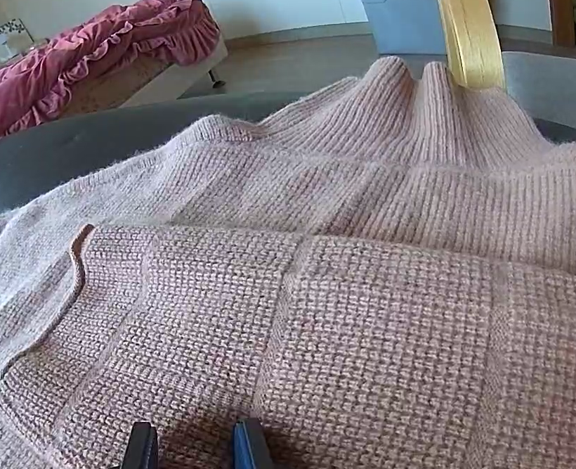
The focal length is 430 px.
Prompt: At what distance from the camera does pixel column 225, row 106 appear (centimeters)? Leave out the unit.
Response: 33.0

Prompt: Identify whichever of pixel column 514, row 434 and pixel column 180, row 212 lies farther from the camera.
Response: pixel column 180, row 212

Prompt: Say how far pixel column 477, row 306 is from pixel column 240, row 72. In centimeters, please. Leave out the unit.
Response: 212.0

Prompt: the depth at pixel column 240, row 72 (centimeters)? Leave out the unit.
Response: 205.4

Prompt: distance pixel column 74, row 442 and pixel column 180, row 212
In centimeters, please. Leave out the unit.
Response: 12.3

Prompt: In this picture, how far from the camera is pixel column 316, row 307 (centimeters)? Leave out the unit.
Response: 13.0

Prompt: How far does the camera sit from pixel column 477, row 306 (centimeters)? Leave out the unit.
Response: 11.8

